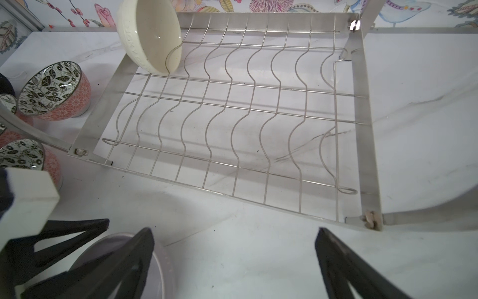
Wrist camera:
(1) Tell me the distance from the viewpoint to the plain cream ceramic bowl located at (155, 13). Measure in centimetres.
Solution: 25.8 cm
(2) Checking alignment with the dish rack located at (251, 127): does the arm go left or right?
Solution: Right
(3) What direction, left or right, puts the gripper in line with the plain cream ceramic bowl?
Solution: Left
(4) How far must the jaws travel forward to reach the level of the dish rack? Measure in centimetres.
Solution: 18.6 cm
(5) How far is the plain cream ceramic bowl from the tool's pointing line, up or down, in the wrist camera image? Measure in centimetres.
Solution: Up: 13.8 cm
